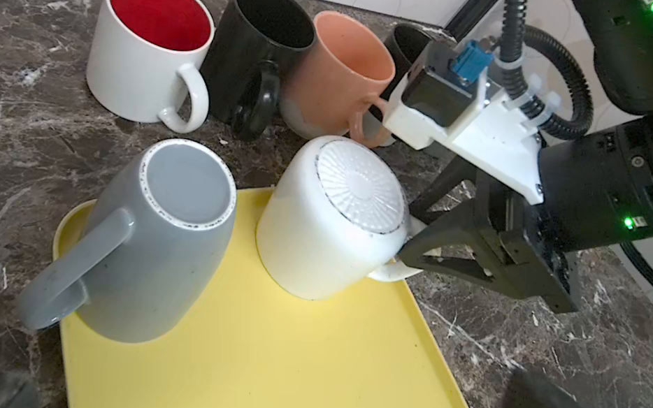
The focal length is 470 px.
> Give me the range from the camera to the white mug @ (333, 214).
12.0 inches
> What's the spatial distance between the grey mug @ (161, 237) and pixel (57, 386)?
4.2 inches
> Depth estimate for pixel (485, 374), please.
17.2 inches
> Pixel (469, 239) is less than 5 inches from camera, true? Yes or no?
no
